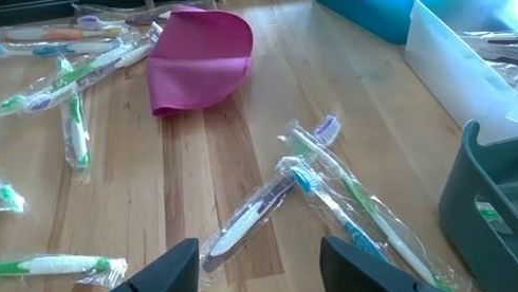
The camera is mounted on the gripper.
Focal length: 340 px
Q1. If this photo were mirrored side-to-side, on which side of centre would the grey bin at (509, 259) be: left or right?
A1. Left.

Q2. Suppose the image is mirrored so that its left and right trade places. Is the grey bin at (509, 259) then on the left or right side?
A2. Left.

